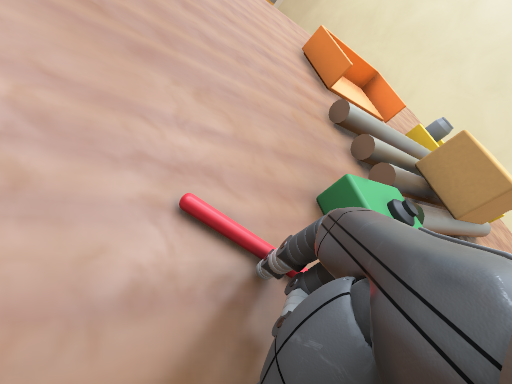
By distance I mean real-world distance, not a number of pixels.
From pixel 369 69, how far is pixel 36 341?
0.769 metres

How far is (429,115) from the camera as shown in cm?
254.0

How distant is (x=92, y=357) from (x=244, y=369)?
0.066m

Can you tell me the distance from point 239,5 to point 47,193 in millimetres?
508

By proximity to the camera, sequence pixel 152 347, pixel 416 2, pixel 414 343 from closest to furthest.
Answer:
pixel 414 343 < pixel 152 347 < pixel 416 2

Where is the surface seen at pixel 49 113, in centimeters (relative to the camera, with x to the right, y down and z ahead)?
(-10.4, -4.0, 15.6)

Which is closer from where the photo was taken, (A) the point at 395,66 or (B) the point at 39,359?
(B) the point at 39,359

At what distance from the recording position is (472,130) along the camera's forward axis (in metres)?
2.306

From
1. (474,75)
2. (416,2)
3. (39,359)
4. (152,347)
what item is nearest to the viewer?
(39,359)

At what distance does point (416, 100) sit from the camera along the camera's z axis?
2.630 m

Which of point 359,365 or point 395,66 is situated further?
point 395,66

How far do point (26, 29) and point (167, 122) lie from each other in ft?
0.304

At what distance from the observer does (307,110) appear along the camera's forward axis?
0.420 meters

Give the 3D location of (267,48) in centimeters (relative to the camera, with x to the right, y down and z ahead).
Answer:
(1.8, -22.1, 47.7)

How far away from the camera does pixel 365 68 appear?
2.310ft

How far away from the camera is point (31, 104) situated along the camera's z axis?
0.502ft

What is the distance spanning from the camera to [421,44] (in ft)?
8.709

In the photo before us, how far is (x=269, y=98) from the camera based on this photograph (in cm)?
35.8

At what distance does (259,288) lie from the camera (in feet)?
0.576

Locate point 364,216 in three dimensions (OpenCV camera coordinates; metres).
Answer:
(0.034, 0.008, 0.098)

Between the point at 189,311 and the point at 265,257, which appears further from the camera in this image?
the point at 265,257

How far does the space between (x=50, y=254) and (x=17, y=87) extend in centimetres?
9.2

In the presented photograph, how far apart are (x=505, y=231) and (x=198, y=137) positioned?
3.477 feet
